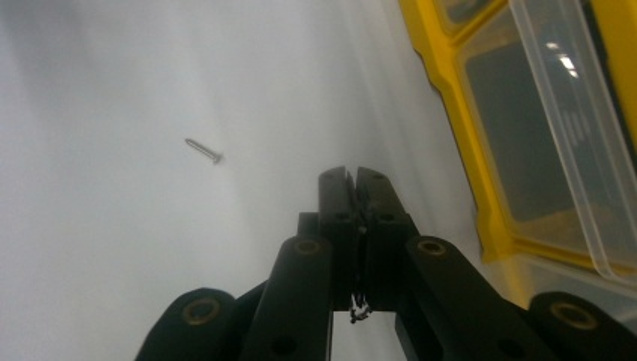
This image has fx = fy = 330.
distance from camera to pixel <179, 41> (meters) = 0.200
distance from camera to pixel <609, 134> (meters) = 0.107
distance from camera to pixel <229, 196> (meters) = 0.201
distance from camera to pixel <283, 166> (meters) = 0.204
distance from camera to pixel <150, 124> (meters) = 0.198
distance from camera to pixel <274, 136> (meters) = 0.204
